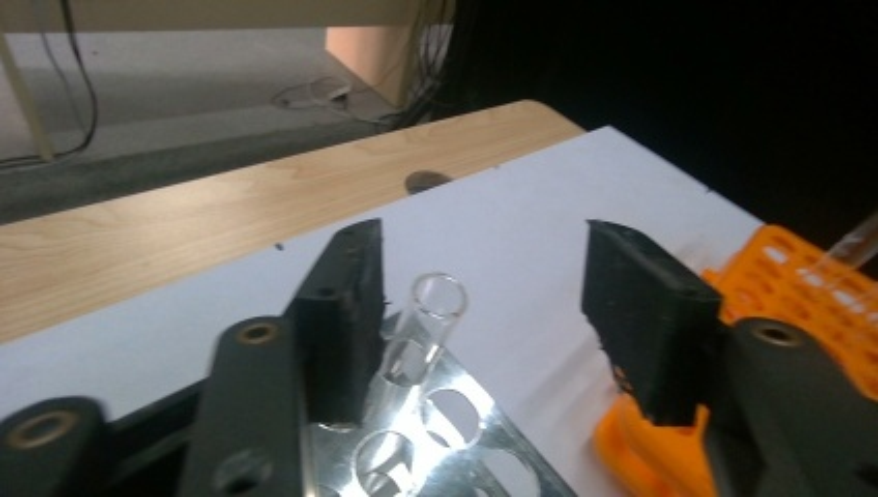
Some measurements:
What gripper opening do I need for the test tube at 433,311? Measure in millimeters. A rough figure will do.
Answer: 14
